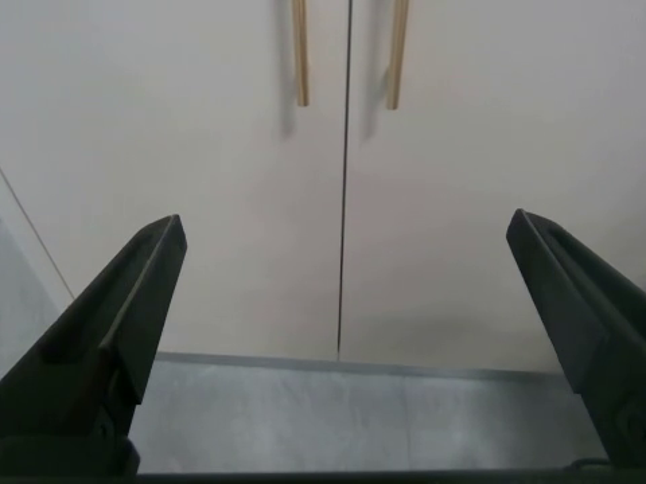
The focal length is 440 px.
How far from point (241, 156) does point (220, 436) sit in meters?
0.502

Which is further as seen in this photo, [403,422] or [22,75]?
[403,422]

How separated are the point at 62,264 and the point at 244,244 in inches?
9.69

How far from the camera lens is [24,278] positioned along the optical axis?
557mm

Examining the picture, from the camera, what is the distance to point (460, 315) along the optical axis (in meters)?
0.610

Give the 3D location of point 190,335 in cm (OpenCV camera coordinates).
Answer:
(-20.4, 14.3, 66.7)

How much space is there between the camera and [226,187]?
472 millimetres

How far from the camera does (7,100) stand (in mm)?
412

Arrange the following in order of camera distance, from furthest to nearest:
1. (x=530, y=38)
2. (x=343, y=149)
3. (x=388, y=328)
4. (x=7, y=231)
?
(x=388, y=328) > (x=7, y=231) > (x=343, y=149) > (x=530, y=38)

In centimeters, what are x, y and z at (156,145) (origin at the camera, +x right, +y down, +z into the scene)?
(-16.8, -9.7, 44.0)

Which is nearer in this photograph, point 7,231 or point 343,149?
point 343,149

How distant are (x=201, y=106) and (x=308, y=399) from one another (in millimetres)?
547

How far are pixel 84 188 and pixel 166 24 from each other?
0.215 m

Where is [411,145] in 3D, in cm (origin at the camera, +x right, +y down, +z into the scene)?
(8.6, -9.5, 43.4)

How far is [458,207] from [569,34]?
0.620 ft

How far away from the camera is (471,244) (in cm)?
52.1

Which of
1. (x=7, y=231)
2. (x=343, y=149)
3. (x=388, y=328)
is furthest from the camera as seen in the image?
(x=388, y=328)

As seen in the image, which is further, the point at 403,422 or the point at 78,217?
the point at 403,422

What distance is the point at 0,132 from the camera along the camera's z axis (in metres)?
0.435

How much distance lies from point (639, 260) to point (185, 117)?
0.548 m

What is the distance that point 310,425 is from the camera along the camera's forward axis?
0.736 metres

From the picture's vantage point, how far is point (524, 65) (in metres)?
0.379

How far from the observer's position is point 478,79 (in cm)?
38.8
